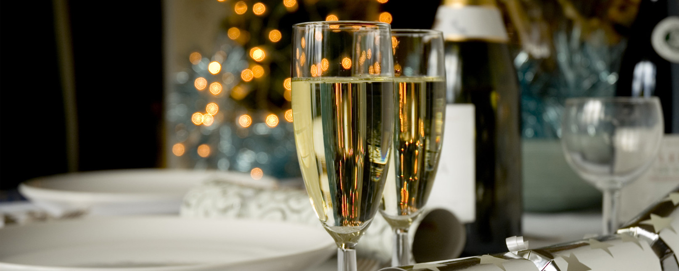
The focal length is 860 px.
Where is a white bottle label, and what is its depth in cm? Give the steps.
Location: (456, 165)
Edges: (455, 215), (459, 104)
Apparent span = sqrt((459 - 455)^2 + (215 - 104)^2) = 111 px
Actual span: about 8.6 cm
Distance from the camera = focal length * actual span / apparent span = 860 * 8.6 / 111 = 66.6 cm
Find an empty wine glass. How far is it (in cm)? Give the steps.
Location: (611, 143)
Edges: (604, 233), (616, 97)
Apparent span = sqrt((616 - 604)^2 + (233 - 97)^2) = 137 px
Actual span: about 10.5 cm
Distance from the camera = focal length * actual span / apparent span = 860 * 10.5 / 137 = 65.9 cm
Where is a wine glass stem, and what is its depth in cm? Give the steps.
Location: (611, 210)
Edges: (610, 233), (611, 188)
Apparent span = sqrt((611 - 610)^2 + (233 - 188)^2) = 45 px
Actual span: about 3.6 cm
Distance from the camera = focal length * actual span / apparent span = 860 * 3.6 / 45 = 68.8 cm
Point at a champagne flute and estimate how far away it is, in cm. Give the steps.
Location: (414, 131)
Edges: (402, 264), (424, 31)
Apparent span = sqrt((424 - 402)^2 + (264 - 31)^2) = 234 px
Actual span: about 14.9 cm
Distance from the camera = focal length * actual span / apparent span = 860 * 14.9 / 234 = 54.8 cm
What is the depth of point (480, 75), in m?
0.723
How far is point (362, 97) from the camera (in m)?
0.489
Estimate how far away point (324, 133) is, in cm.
49.1
